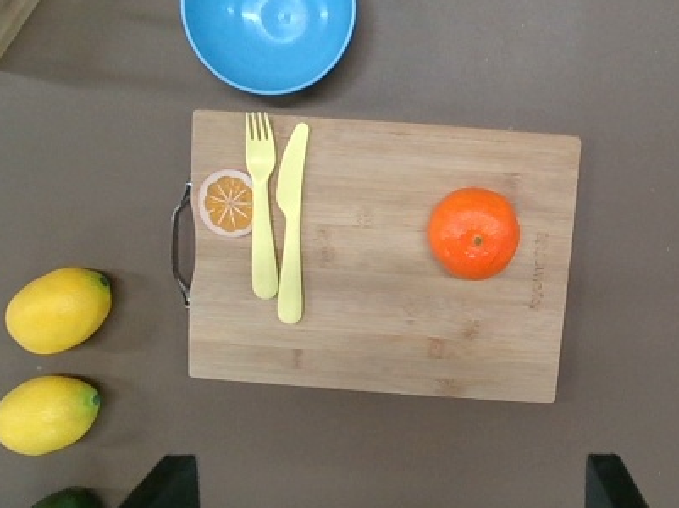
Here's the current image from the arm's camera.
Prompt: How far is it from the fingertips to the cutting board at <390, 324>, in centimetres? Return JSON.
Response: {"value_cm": 41.8}

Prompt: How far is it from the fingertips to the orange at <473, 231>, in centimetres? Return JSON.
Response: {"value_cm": 35.0}

